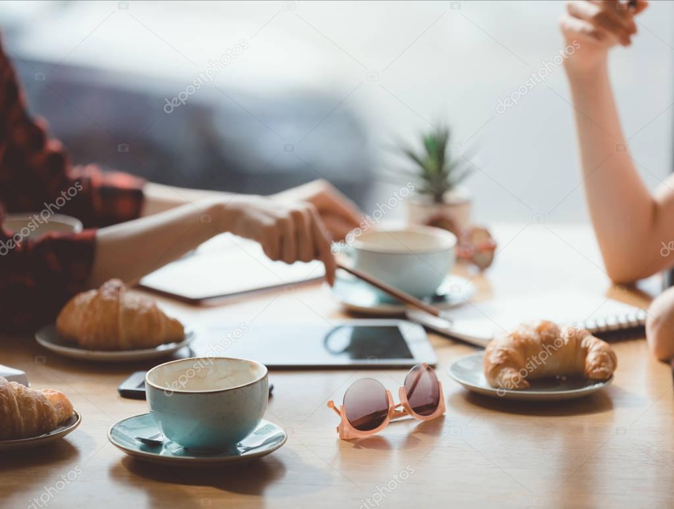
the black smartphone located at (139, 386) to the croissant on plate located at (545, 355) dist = 358 mm
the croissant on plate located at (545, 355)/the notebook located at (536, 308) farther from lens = The notebook
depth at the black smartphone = 1086 mm
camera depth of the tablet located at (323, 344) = 1230 mm
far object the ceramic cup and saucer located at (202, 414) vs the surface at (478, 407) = The surface at (478, 407)
